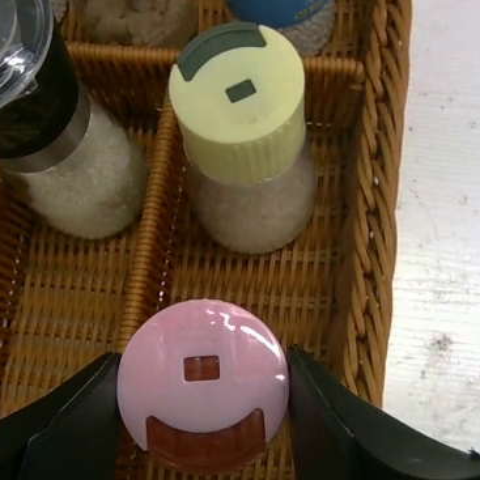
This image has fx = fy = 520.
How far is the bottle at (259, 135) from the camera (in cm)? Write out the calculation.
Real size ≈ 4.4 cm
Edge pixels: (185, 149), (304, 127)
Apparent size = sqrt((304 - 185)^2 + (149 - 127)^2) = 121 px
Depth = focal length * real size / apparent size = 520 * 4.4 / 121 = 18.9 cm
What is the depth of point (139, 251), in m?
0.223
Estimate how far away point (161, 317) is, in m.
0.137
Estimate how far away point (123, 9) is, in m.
0.266
